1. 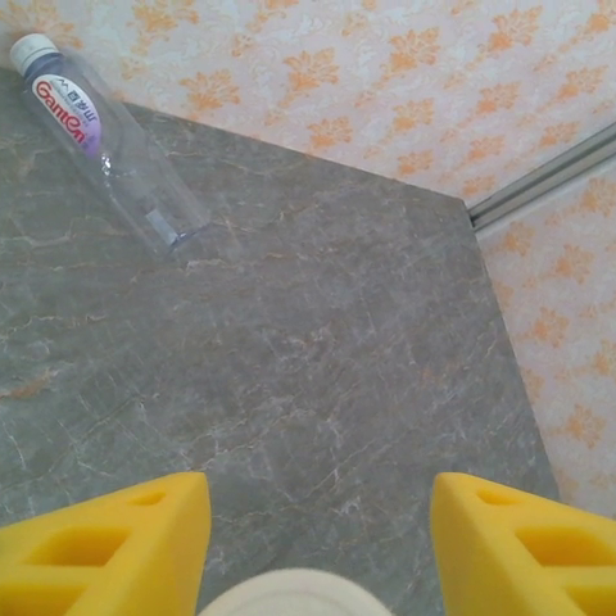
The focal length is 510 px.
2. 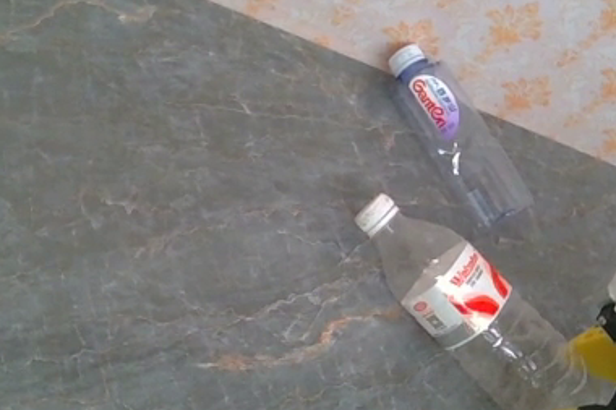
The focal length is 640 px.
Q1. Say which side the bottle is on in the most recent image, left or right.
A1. right

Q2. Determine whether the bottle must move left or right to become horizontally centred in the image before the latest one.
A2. right

